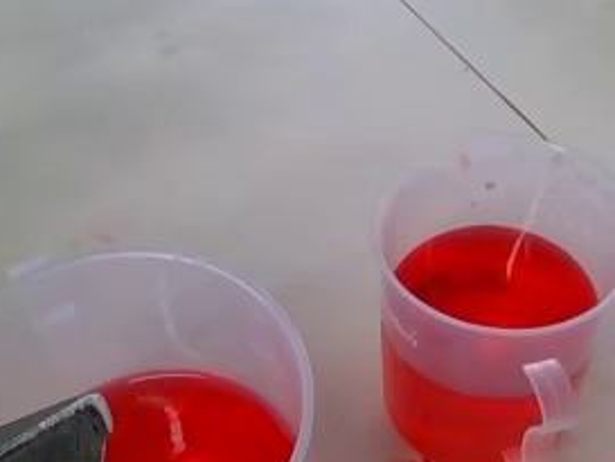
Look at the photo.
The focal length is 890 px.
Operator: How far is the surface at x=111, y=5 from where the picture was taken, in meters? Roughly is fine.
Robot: 0.49 m
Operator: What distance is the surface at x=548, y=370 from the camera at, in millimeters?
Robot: 253 mm
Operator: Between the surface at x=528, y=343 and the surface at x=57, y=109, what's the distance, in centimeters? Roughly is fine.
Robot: 27 cm
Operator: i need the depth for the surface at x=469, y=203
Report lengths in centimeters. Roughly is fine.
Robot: 29 cm
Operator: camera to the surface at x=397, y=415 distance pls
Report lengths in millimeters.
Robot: 295 mm
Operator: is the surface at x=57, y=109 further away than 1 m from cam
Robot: no
